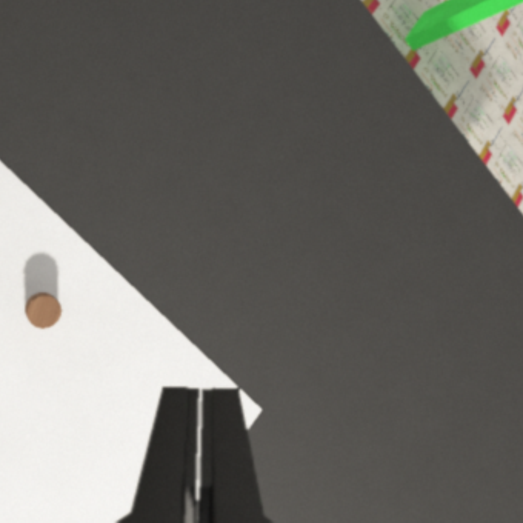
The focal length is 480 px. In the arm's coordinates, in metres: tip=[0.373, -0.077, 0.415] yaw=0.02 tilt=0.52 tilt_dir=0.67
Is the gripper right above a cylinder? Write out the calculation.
Cylinder: at (43, 309)
Going straight down, the gripper lands at: (46, 289)
Offset right in the image ≈ -0.004 m
Offset up in the image ≈ -0.014 m
Image right, in the arm's axes = (cos(yaw), sin(yaw)) = (cos(0.02), sin(0.02)) = (1.000, 0.020)
Image up, in the arm's axes = (-sin(yaw), cos(yaw)) = (-0.020, 1.000)
Move = offset right × image right + offset up × image up = -0.004 × (1.000, 0.020) + (-0.014) × (-0.020, 1.000) = (-0.004, -0.014) m
Target = tip + move = (0.373, -0.077) + (-0.004, -0.014) = (0.369, -0.091) m
Length of the move = √((-0.004)² + (-0.014)²) = 0.015 m
Lined up (within 0.02 m)? 0.015 < 0.02, so yes
